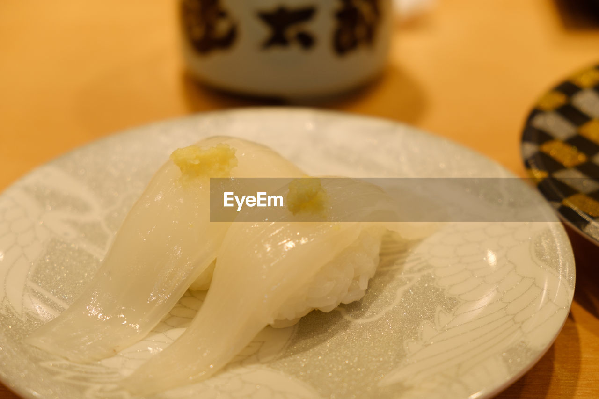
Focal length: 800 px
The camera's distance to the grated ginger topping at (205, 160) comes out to 21 centimetres.
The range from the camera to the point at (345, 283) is 20 centimetres.
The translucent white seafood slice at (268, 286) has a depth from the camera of 19 centimetres.
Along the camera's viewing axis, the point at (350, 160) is 26 centimetres out.
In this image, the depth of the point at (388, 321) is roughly 20 centimetres.
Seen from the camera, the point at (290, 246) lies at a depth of 19 centimetres.
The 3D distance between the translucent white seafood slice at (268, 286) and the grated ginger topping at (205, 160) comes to 4 centimetres.
